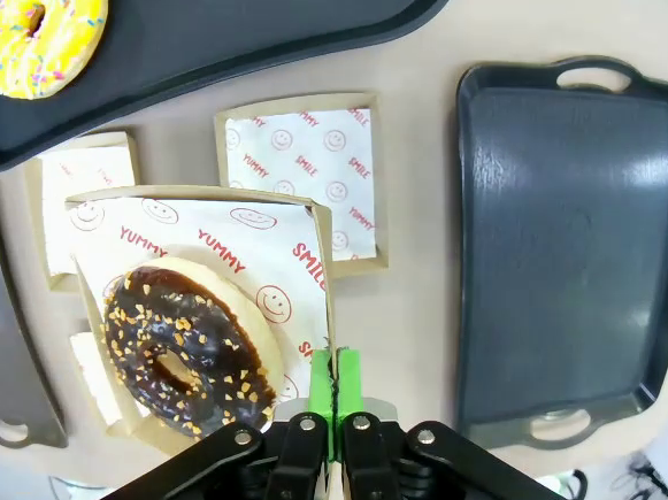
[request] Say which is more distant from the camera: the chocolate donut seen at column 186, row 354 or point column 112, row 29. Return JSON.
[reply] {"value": "point column 112, row 29"}
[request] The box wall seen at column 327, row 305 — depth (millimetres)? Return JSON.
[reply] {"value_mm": 143}
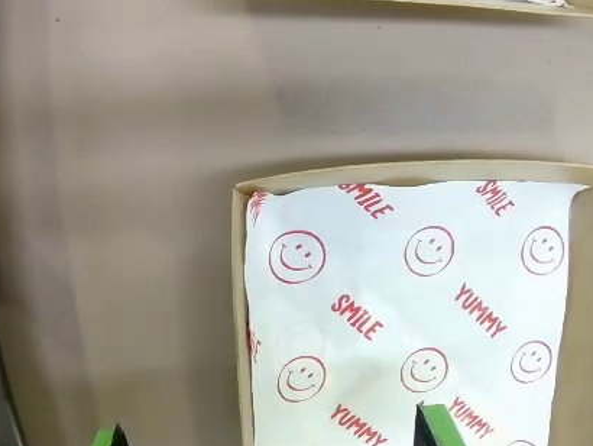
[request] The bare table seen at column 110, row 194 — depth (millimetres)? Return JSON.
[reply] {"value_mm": 160}
